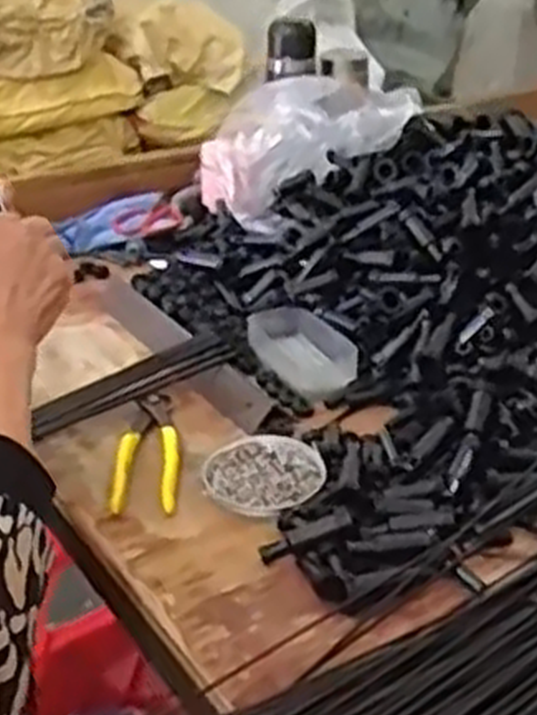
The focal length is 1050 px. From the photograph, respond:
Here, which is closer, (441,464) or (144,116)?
(441,464)

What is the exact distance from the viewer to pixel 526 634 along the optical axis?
0.60 meters

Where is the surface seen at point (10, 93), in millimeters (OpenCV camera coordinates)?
(-530, -543, 2116)

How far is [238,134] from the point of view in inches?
43.16

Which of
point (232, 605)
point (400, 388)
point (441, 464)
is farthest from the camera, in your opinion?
point (400, 388)

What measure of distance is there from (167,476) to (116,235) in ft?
1.52

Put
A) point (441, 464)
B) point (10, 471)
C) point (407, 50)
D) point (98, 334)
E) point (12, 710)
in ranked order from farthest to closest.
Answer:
point (407, 50)
point (98, 334)
point (441, 464)
point (10, 471)
point (12, 710)

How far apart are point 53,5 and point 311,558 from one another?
171.1cm

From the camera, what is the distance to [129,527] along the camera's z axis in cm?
75.4

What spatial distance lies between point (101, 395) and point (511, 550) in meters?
0.37

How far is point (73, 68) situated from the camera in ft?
7.11

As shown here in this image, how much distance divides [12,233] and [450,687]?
0.38m

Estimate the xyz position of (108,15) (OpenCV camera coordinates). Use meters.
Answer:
(-0.336, -0.718, 2.161)

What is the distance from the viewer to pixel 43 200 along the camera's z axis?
1204mm

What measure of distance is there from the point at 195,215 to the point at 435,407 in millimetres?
509

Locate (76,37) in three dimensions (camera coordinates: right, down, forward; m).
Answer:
(-0.395, -0.661, 2.123)

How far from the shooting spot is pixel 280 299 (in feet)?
3.39

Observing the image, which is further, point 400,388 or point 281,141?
point 281,141

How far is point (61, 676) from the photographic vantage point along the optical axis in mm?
1379

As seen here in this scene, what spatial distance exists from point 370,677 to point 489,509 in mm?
180

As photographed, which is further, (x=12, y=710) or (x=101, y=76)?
(x=101, y=76)

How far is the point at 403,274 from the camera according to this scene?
95.8 cm

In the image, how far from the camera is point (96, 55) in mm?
2200
